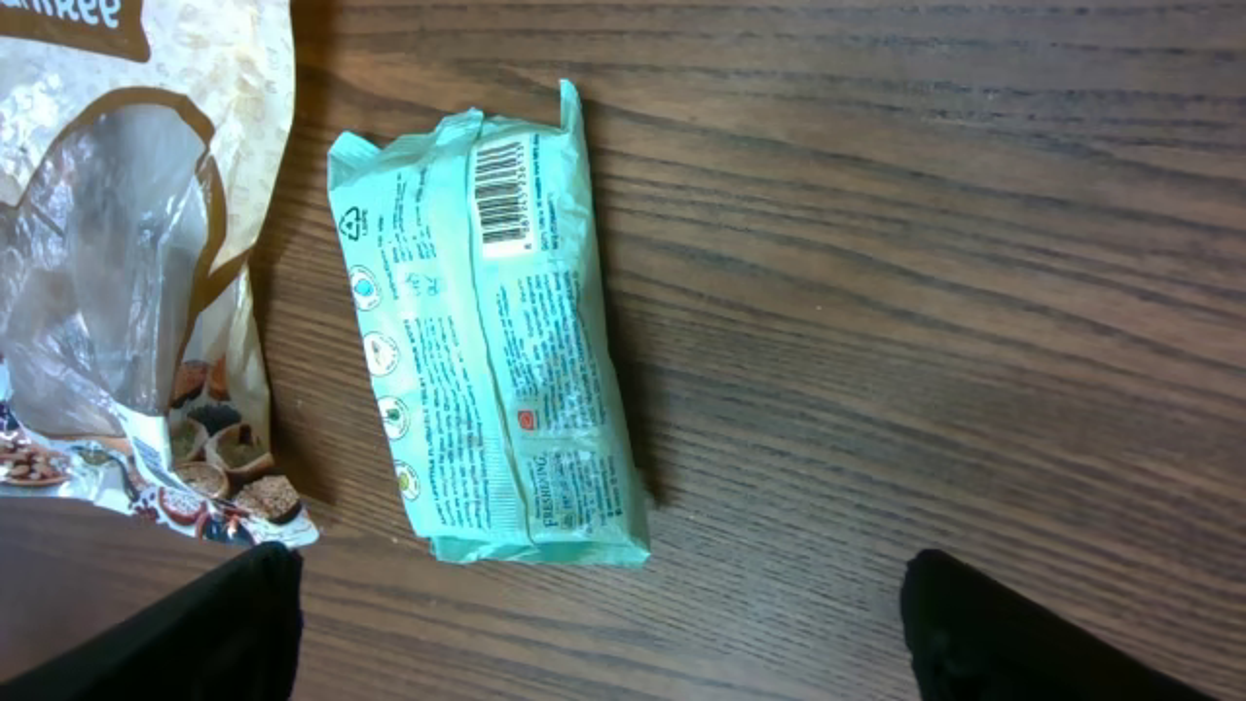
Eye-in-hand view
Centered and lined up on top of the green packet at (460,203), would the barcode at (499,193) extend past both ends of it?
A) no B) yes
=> A)
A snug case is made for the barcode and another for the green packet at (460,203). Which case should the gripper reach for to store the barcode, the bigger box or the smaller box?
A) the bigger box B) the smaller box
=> B)
